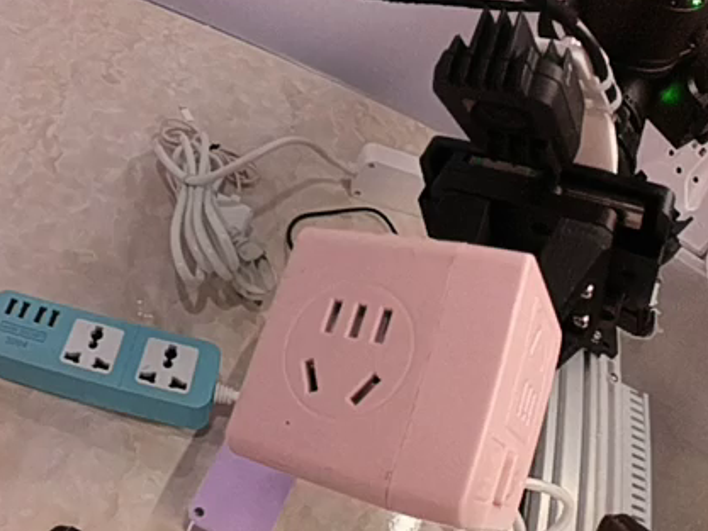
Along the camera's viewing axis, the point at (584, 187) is 0.207 metres out.
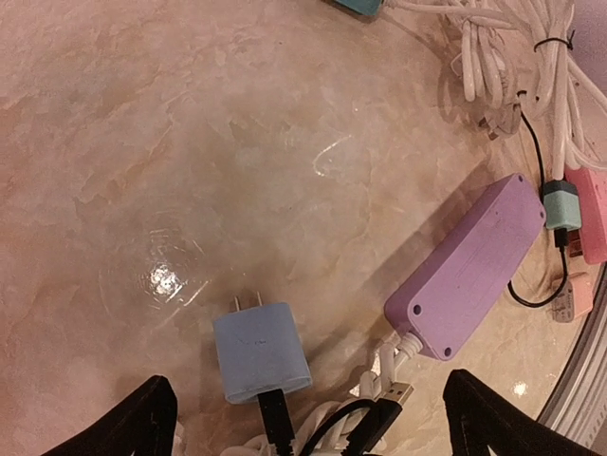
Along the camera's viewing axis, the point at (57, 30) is 0.181 metres out.
